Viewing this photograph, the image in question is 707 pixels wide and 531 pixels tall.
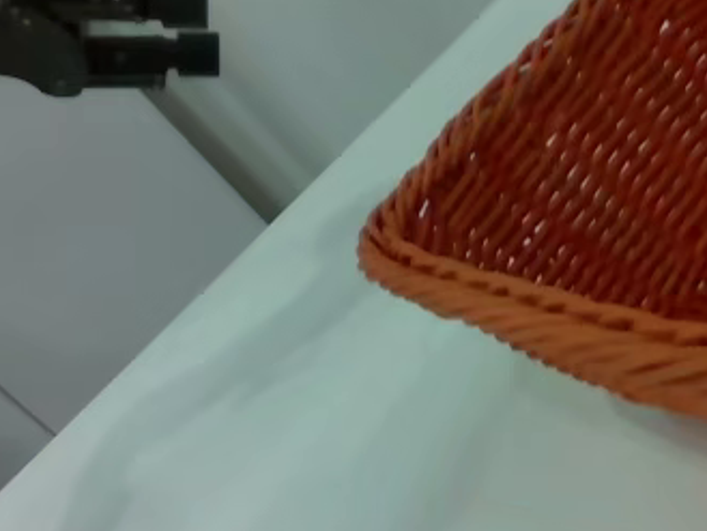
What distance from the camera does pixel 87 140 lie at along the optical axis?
1651 mm

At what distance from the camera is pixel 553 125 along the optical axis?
1.305ft

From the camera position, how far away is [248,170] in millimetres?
1836

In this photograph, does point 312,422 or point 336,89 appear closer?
point 312,422

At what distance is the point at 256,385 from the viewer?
63.8 centimetres

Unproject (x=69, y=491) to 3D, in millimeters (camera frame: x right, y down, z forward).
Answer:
(-150, 121, 713)

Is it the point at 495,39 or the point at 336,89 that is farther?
the point at 336,89

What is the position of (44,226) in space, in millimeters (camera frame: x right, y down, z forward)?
(-373, -45, 1648)

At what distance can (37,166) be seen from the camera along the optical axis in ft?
5.36

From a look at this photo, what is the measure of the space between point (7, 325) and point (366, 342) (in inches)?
45.46

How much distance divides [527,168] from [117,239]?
4.399ft

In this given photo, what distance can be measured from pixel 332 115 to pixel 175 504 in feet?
2.91

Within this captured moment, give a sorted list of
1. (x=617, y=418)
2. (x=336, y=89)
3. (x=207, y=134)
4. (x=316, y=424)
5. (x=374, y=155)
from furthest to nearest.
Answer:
(x=207, y=134) → (x=336, y=89) → (x=374, y=155) → (x=316, y=424) → (x=617, y=418)

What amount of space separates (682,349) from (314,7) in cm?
105.8

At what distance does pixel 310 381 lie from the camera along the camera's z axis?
59.3cm

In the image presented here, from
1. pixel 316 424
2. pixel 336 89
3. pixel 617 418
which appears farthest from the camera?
pixel 336 89

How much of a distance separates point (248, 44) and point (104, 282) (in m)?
0.40

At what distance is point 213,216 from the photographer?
1737 millimetres

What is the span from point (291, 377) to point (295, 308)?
3.08 inches

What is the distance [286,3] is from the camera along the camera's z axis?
1.30 metres

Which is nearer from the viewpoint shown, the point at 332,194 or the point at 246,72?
the point at 332,194

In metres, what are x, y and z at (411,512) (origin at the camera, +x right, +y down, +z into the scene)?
(0.019, 0.084, 0.438)

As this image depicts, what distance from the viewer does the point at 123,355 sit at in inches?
68.02
